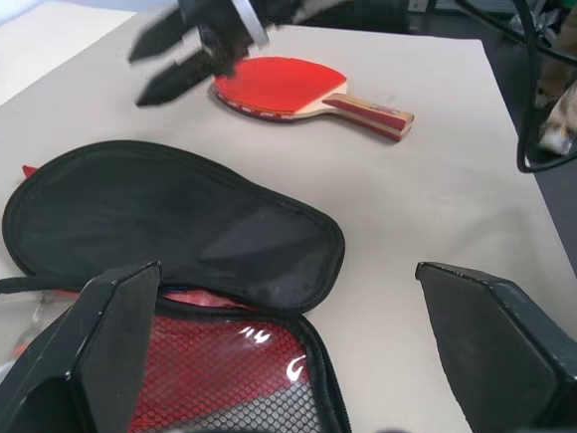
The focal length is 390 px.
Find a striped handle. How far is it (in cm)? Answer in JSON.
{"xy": [383, 119], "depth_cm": 40.5}
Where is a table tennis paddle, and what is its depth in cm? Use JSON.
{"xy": [310, 92], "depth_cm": 45.4}
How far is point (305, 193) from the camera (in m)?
0.35
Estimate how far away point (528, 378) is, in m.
0.06
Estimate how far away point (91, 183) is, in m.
0.34
